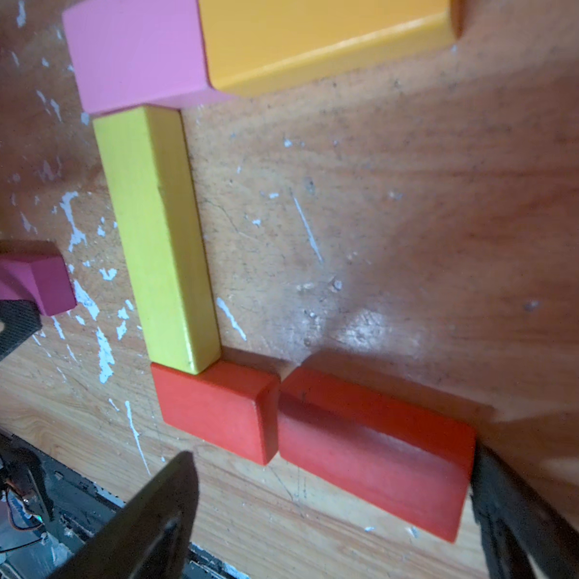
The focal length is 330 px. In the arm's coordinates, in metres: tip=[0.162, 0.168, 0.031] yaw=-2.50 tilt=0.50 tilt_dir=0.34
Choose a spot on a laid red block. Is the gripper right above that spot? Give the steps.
Laid red block: at (396, 453)
Spot straight below the gripper: (346, 453)
Gap right in the image ~ 0.015 m
Gap up in the image ~ 0.007 m
Image right, in the arm's axes = (cos(yaw), sin(yaw)) = (cos(-2.50), sin(-2.50)) = (-0.801, -0.598)
Image up, in the arm's axes = (-sin(yaw), cos(yaw)) = (0.598, -0.801)
Move = gap right * image right + gap up * image up = 0.015 * (-0.801, -0.598) + 0.007 * (0.598, -0.801) = (-0.008, -0.015) m
New position = tip + move = (0.162, 0.168) + (-0.008, -0.015) = (0.154, 0.153) m
Distance to move = sqrt((-0.008)**2 + (-0.015)**2) = 0.017 m
Lined up (within 0.02 m)? 0.017 < 0.02, so yes
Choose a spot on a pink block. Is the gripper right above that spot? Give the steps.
Pink block: at (136, 47)
Spot straight below the gripper: (346, 453)
Gap right in the image ~ -0.071 m
Gap up in the image ~ 0.110 m
Image right, in the arm's axes = (cos(yaw), sin(yaw)) = (cos(-2.50), sin(-2.50)) = (-0.801, -0.598)
Image up, in the arm's axes = (-sin(yaw), cos(yaw)) = (0.598, -0.801)
Move = gap right * image right + gap up * image up = -0.071 * (-0.801, -0.598) + 0.110 * (0.598, -0.801) = (0.123, -0.046) m
New position = tip + move = (0.162, 0.168) + (0.123, -0.046) = (0.285, 0.122) m
Distance to move = sqrt(0.123**2 + (-0.046)**2) = 0.131 m
Lined up (within 0.02 m)? 0.131 >= 0.02, so no
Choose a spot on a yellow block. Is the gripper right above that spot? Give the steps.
Yellow block: at (139, 135)
Spot straight below the gripper: (346, 453)
Gap right in the image ~ -0.079 m
Gap up in the image ~ 0.088 m
Image right, in the arm's axes = (cos(yaw), sin(yaw)) = (cos(-2.50), sin(-2.50)) = (-0.801, -0.598)
Image up, in the arm's axes = (-sin(yaw), cos(yaw)) = (0.598, -0.801)
Move = gap right * image right + gap up * image up = -0.079 * (-0.801, -0.598) + 0.088 * (0.598, -0.801) = (0.116, -0.023) m
New position = tip + move = (0.162, 0.168) + (0.116, -0.023) = (0.278, 0.145) m
Distance to move = sqrt(0.116**2 + (-0.023)**2) = 0.118 m
Lined up (within 0.02 m)? 0.118 >= 0.02, so no
